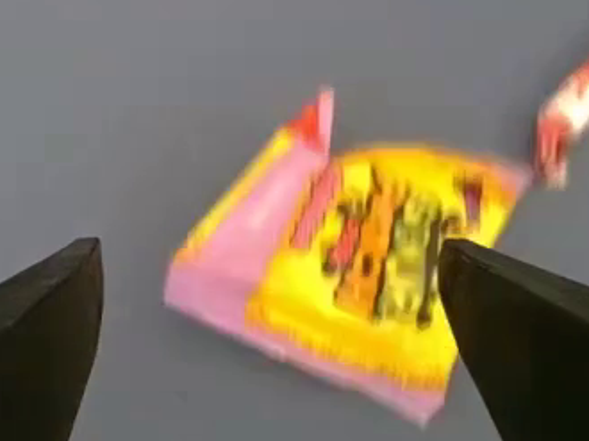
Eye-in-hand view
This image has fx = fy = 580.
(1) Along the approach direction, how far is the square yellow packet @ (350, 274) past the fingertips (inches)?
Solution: 1.1
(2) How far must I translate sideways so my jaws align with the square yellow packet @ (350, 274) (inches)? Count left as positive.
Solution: -0.9
